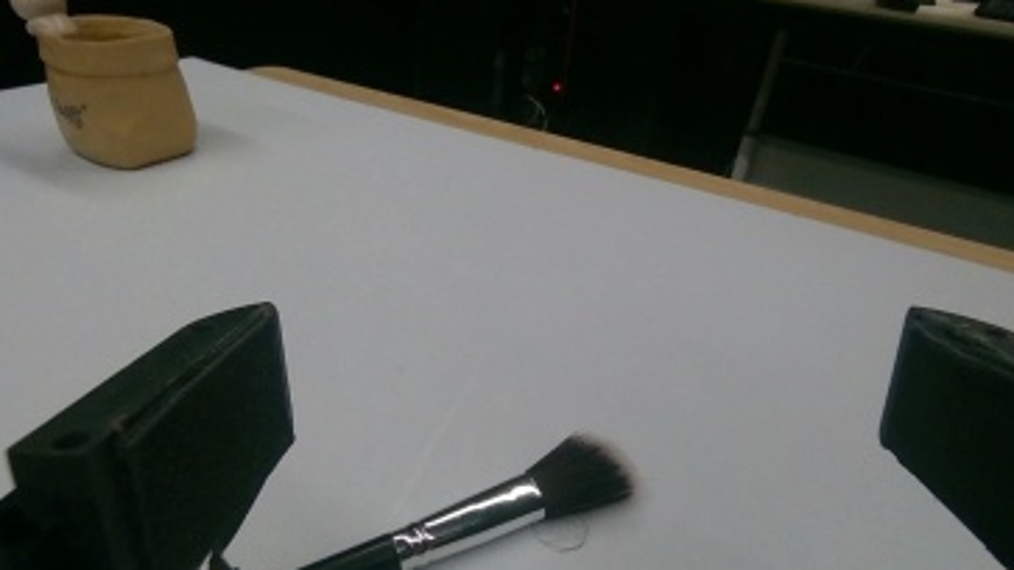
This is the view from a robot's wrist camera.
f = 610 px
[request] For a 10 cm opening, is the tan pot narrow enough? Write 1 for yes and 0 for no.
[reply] 1
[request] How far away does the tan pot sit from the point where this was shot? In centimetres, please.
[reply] 36.7 cm
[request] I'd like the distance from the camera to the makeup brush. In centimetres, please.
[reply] 18.8 cm
